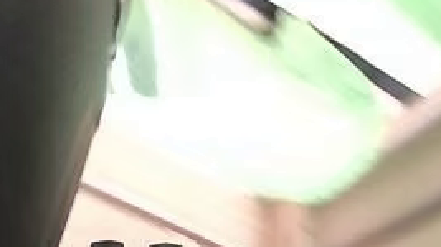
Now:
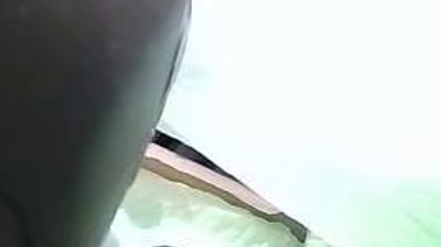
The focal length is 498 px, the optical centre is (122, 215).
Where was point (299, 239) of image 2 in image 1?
[277, 22]
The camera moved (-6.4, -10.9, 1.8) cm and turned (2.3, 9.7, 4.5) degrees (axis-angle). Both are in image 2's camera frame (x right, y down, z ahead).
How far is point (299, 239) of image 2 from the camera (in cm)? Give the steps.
In image 1: (277, 22)
Lens distortion: small
Corrected for the turn = (277, 22) rotated by (-2.3, -9.7, -4.5) degrees = (173, 43)
Shift in y = 43 - 239 = -196 px
Pixels from centre = 43 - 215 = -172 px
Depth = (focal length * move down - pixels from centre * move ahead) / shift = (498 * (-10.9) - (-172) * 1.8) / (-196) = (-5428.2 - (-309.6)) / (-196) = -5118.6 / (-196) = 26.1 cm
